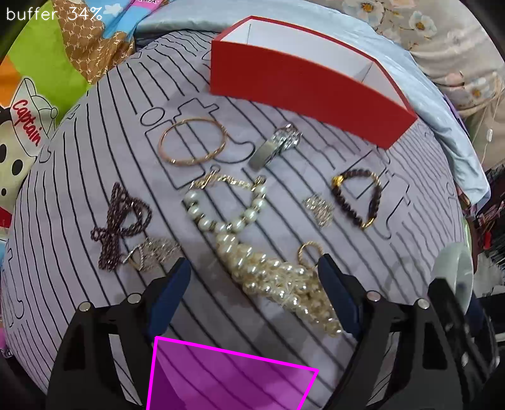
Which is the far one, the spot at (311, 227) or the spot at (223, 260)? spot at (311, 227)
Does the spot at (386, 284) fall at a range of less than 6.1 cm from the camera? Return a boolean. False
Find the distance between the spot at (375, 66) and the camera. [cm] 21.4
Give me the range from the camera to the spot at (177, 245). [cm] 12.4
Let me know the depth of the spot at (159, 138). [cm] 15.2
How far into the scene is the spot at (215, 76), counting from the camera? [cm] 16.1
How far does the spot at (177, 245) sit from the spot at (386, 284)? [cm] 17.7
